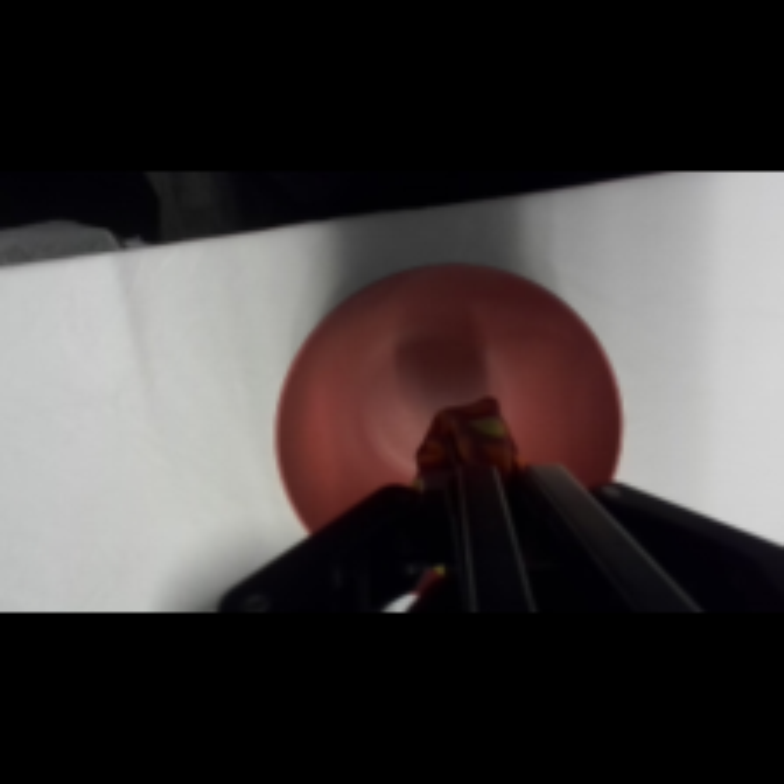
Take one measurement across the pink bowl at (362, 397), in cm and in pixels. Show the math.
Physical span ≈ 16.5 cm
Edges: (282, 413), (607, 361)
Span in pixels = √((607 - 282)² + (413 - 361)²) = 329 px
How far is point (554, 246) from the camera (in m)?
0.25
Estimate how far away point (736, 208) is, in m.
0.25
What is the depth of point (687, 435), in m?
0.28
